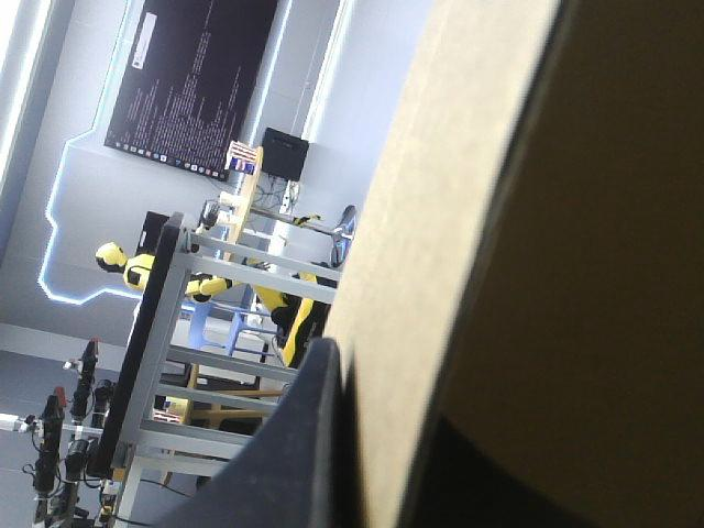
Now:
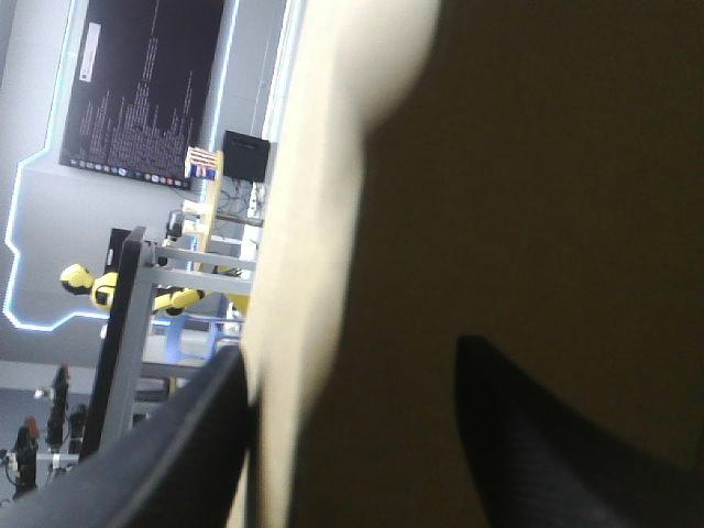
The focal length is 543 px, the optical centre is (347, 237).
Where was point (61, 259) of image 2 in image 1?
[96, 236]
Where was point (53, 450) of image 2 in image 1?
[76, 421]
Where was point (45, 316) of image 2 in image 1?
[76, 289]
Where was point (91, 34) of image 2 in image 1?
[147, 24]
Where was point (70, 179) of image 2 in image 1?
[113, 161]
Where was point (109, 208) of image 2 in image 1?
[147, 192]
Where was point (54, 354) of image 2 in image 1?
[81, 328]
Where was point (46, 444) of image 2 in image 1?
[70, 415]
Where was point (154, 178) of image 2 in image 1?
[193, 167]
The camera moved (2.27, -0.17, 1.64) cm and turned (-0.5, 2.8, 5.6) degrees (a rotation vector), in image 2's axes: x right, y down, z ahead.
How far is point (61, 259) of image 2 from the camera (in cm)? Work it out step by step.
In image 1: (96, 236)
Lens distortion: small
Without the rotation = (96, 236) rotated by (0.5, -2.8, -5.6) degrees = (64, 258)
Shift in x = 64 - 61 = 3 px, too small to triangulate
Depth ≈ 551.1 cm
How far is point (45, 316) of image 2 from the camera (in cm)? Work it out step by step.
In image 1: (76, 289)
Lens distortion: small
Without the rotation = (76, 289) rotated by (0.5, -2.8, -5.6) degrees = (49, 314)
Shift in x = 49 - 45 = 4 px, too small to triangulate
Depth ≈ 549.7 cm
